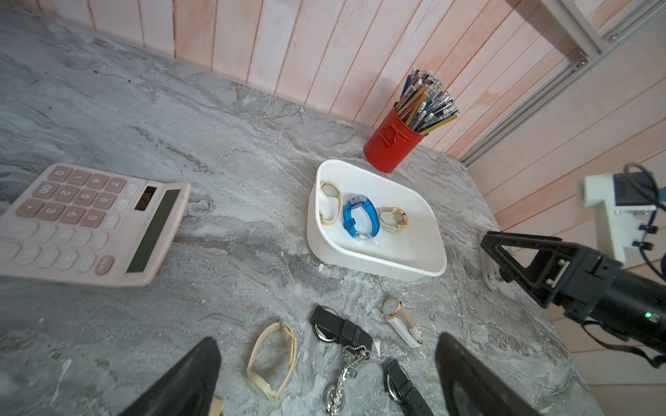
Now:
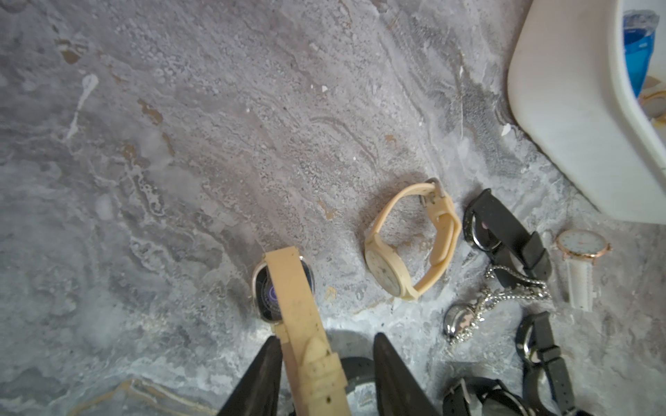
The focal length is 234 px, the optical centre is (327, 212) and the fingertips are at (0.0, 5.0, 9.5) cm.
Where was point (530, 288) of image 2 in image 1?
[358, 352]
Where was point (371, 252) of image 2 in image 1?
[249, 381]
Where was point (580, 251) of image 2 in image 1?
[391, 312]
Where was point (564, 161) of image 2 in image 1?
[358, 268]
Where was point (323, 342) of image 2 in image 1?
out of view
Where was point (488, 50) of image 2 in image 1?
[294, 236]
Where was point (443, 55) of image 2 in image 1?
[269, 252]
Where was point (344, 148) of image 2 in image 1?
[222, 326]
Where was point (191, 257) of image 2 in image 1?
out of view
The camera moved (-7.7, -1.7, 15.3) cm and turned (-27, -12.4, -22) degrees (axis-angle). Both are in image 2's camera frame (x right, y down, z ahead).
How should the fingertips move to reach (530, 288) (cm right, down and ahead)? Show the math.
In image 1: (358, 352)
Lens distortion: small
Without the rotation = (358, 352) rotated by (27, 12.4, 22) degrees = (373, 242)
Disparity in x = 373 − 530 = -157 px
Pixels from centre = 373 − 327 = 46 px
Depth = (focal length × move right − pixels from centre × move ahead) / disparity = (234 × (-7.7) − 46 × 15.3) / (-157) = (-1801.8 − 703.8) / (-157) = -2505.6 / (-157) = 16.0 cm
Right of the camera ≈ 14.0 cm
Down from the camera ≈ 4.8 cm
Offset = (right, down, depth) − fingertips = (14.0, 4.8, 16.0) − (0.0, 5.0, 9.5) = (14.0, -0.2, 6.5) cm
If I closed now, would that point be between the fingertips? no
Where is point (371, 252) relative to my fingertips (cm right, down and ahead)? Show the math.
In image 1: (249, 381)
Lens distortion: small
Without the rotation = (249, 381) rotated by (27, 12.4, 22) degrees = (283, 223)
Disparity in x = 283 − 371 = -88 px
Pixels from centre = 283 − 327 = -44 px
Depth = (focal length × move right − pixels from centre × move ahead) / disparity = (234 × (-7.7) − (-44) × 15.3) / (-88) = (-1801.8 − (-673.2)) / (-88) = -1128.6 / (-88) = 12.8 cm
Right of the camera ≈ 2.4 cm
Down from the camera ≈ 2.0 cm
Offset = (right, down, depth) − fingertips = (2.4, 2.0, 12.8) − (0.0, 5.0, 9.5) = (2.4, -3.0, 3.3) cm
If I closed now, would that point be between the fingertips? no
